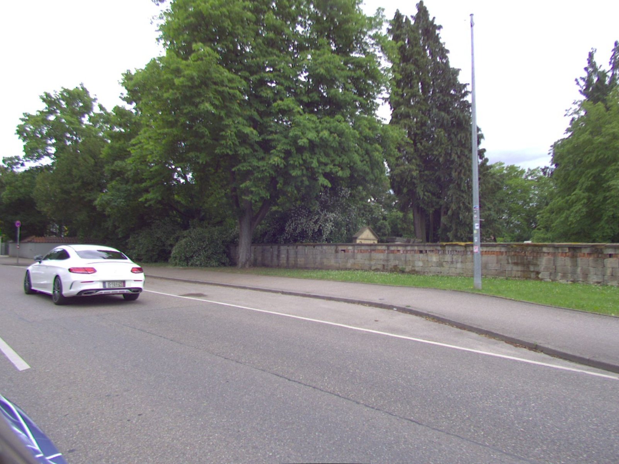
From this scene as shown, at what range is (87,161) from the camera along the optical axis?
30.6 m

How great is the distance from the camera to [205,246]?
77.2 feet

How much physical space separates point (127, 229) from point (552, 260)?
1028 inches

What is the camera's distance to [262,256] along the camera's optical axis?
22.5 meters

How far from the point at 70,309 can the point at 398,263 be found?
1202 cm

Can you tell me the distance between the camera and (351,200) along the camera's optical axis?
24.9 meters

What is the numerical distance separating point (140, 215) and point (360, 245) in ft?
51.7

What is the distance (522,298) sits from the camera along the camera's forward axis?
9684mm

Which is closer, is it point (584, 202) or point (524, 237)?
point (584, 202)

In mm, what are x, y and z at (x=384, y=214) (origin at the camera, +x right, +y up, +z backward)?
(13176, 2987, -66747)

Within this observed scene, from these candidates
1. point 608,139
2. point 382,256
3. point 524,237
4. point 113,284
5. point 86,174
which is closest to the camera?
point 113,284

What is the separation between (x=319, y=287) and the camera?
1343 centimetres

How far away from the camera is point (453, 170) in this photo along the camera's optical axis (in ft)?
83.8

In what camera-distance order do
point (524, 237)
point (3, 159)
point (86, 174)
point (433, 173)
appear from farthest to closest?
point (524, 237) > point (3, 159) > point (86, 174) > point (433, 173)

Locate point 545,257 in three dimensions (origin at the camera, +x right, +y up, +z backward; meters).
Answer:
(8.08, -0.86, -12.82)

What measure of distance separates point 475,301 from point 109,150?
26.2m

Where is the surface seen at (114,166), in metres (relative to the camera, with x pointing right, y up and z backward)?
(-12.97, 4.29, -26.47)

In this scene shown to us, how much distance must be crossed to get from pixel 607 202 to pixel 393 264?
74.5 feet

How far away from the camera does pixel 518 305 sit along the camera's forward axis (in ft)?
29.4

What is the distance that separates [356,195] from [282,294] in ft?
44.5

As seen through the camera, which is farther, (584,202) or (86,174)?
(86,174)

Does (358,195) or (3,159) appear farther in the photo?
(3,159)

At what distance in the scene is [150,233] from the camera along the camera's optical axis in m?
28.0
